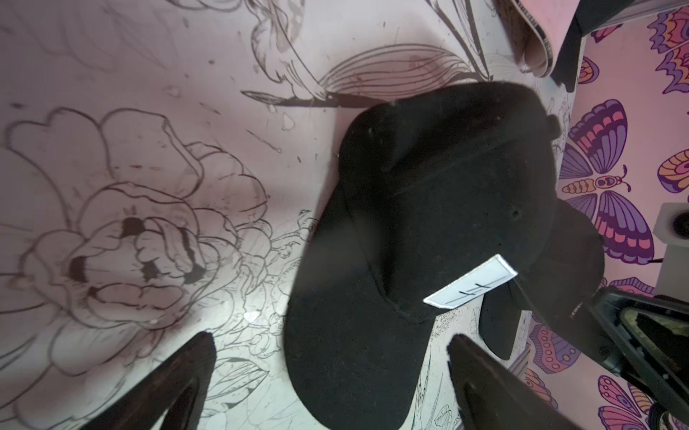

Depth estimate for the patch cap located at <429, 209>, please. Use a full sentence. Measured from the camera, the patch cap located at <429, 209> is 13.0 centimeters away.
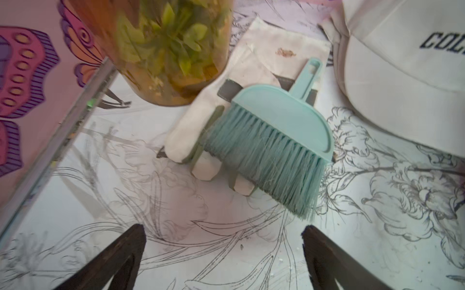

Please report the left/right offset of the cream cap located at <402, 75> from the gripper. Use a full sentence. The lateral shift required before the jaws line up with the cream cap located at <402, 75> is 20.9 centimeters to the right.
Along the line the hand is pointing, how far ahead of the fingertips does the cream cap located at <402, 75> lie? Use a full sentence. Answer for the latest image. The remaining forward travel before the fingers are even with the cream cap located at <402, 75> is 14.1 centimeters.
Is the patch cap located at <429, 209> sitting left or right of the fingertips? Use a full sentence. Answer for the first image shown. To line up with the patch cap located at <429, 209>, the gripper must shift right.
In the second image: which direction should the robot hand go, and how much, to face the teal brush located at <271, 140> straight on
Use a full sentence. In the plane at right angles to the fingers, the tool must move to align with the teal brush located at <271, 140> by 5.0 centimeters to the right and 1.1 centimeters up.
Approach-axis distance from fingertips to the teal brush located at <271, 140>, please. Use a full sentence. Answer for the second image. For the fingertips to be even with the teal brush located at <271, 140>, the arm must advance 9.4 centimeters.
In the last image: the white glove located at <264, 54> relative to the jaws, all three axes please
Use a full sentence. For the tool tip to get to the white glove located at <264, 54>, move it 5.9 centimeters to the right, 8.7 centimeters up and 20.8 centimeters forward.
